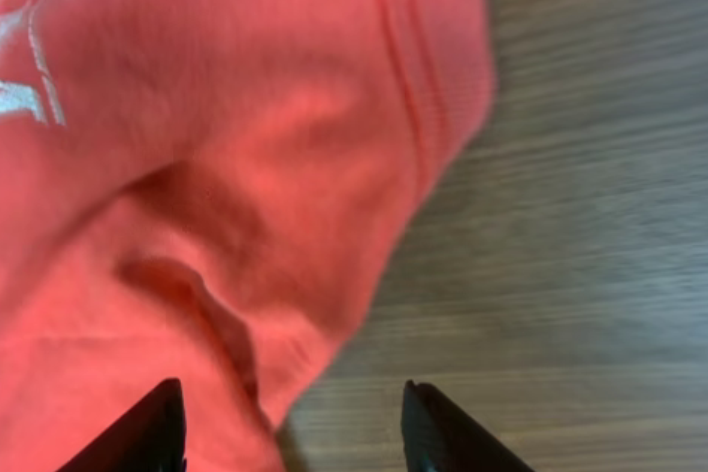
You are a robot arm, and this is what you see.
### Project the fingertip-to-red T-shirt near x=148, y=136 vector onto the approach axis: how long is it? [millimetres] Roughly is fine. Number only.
62

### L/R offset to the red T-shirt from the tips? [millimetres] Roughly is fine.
left by 44

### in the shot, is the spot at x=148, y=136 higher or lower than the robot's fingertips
higher

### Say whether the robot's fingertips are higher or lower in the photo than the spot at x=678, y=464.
higher

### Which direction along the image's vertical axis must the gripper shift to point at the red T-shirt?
up

